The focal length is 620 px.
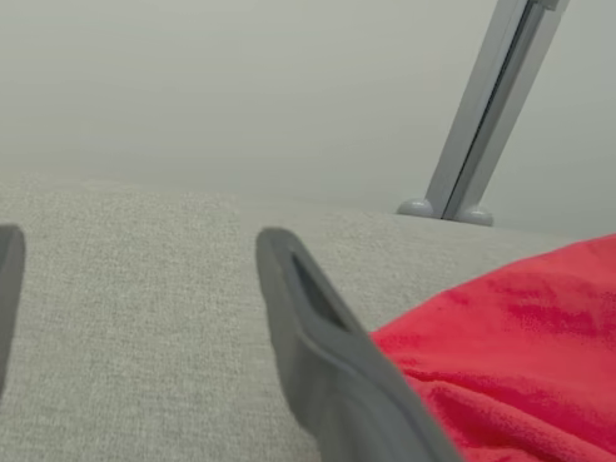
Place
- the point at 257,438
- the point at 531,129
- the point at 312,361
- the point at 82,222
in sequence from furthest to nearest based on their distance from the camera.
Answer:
the point at 531,129
the point at 82,222
the point at 257,438
the point at 312,361

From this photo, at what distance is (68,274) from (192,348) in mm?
80

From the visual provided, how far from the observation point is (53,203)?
36.3 cm

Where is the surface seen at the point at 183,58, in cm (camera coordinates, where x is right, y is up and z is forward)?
(-13.2, 19.0, 64.9)

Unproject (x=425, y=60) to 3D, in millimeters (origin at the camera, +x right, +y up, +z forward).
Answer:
(121, 182, 685)

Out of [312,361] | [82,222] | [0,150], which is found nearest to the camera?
[312,361]

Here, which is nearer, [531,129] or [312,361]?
[312,361]

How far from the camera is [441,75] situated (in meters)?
0.697

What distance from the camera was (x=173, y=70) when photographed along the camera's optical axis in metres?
0.653

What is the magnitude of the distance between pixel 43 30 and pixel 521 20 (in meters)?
0.507

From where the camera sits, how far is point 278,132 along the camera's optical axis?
27.78 inches

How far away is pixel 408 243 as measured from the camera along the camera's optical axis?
0.410 meters

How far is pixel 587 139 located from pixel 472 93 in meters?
0.145

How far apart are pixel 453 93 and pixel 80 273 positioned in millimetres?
518

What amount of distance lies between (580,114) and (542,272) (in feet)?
1.732

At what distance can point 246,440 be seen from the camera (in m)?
0.236

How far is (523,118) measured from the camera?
2.420 ft

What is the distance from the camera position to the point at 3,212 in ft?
1.115

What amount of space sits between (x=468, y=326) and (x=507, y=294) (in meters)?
0.021

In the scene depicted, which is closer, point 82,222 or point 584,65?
point 82,222

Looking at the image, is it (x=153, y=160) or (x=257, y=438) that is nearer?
(x=257, y=438)

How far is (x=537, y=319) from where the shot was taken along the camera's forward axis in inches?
10.66

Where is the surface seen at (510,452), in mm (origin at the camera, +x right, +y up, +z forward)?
(65, -73, 224)
